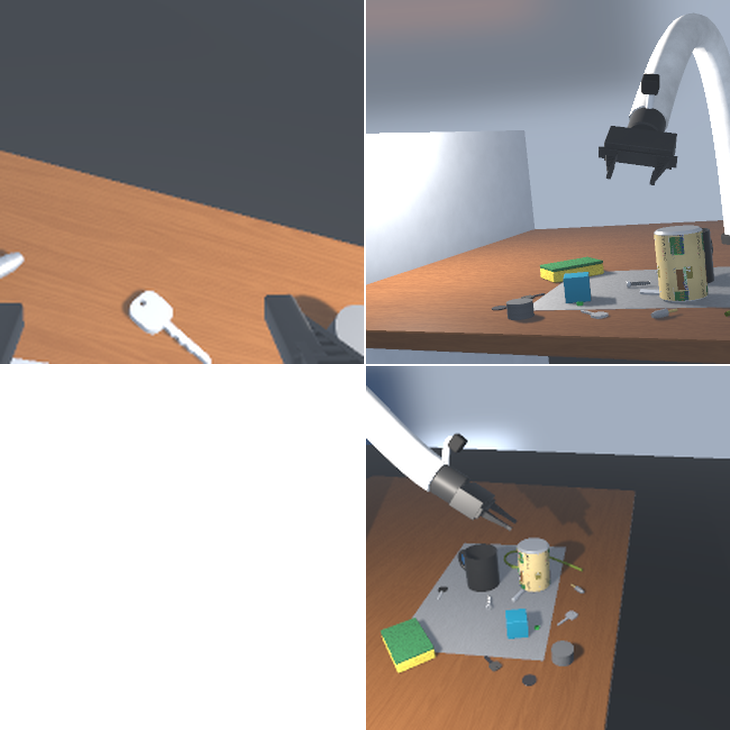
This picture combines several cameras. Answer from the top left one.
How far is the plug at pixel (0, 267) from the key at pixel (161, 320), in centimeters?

10.0 centimeters.

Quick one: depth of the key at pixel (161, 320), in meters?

0.397 meters.

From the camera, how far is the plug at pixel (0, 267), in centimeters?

38.4 centimeters.

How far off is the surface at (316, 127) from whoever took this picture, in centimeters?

195.2 centimeters.

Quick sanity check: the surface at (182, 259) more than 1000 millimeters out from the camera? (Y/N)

N.

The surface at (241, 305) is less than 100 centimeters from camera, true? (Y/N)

Y.

